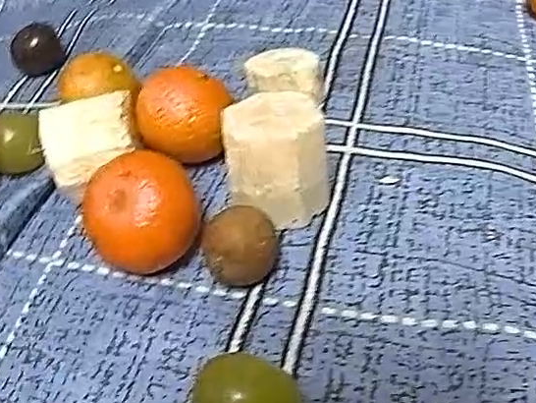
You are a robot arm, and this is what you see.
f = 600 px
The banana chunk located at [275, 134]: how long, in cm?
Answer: It comes to about 4.3cm.
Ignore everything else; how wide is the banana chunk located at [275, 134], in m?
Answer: Close to 0.029m.
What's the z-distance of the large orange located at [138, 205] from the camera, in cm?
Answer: It's roughly 16.7cm from the lens.
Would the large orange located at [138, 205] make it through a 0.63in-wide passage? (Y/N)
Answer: N.
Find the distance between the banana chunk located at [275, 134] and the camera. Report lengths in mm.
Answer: 172mm.
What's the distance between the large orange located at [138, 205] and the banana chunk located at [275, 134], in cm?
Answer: Around 4.4cm.
